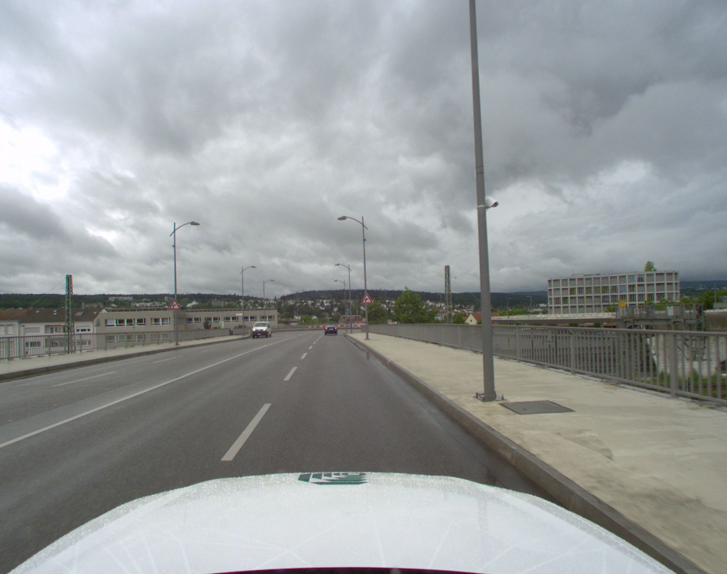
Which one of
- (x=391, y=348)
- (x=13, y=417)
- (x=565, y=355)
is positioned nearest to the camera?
(x=13, y=417)

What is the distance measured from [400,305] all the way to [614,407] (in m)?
49.4

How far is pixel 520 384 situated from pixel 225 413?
17.4 feet

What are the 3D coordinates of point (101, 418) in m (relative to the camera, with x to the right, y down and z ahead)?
(-4.17, 2.06, 6.16)

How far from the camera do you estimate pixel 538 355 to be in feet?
33.8

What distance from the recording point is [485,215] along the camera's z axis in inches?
279

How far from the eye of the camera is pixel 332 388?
8705 millimetres

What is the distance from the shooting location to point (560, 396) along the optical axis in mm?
6771

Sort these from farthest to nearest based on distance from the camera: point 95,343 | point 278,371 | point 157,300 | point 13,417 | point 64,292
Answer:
point 64,292
point 157,300
point 95,343
point 278,371
point 13,417

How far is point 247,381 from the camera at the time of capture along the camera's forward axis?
9779 mm

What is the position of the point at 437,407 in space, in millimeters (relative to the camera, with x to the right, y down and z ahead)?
(1248, 2032, 7104)

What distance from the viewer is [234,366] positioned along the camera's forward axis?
13256 mm

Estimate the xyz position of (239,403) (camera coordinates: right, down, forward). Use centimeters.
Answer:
(-220, 203, 708)

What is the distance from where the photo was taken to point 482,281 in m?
6.92

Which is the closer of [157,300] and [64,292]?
[157,300]

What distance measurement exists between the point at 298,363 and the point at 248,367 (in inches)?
70.3

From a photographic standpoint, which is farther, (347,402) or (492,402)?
(347,402)

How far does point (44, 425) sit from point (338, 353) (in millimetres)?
13229

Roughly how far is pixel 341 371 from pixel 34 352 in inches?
594

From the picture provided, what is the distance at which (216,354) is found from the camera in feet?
60.8

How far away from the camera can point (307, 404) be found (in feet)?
23.2

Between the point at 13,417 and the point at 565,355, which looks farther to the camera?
the point at 565,355

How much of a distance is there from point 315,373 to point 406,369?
2.48m
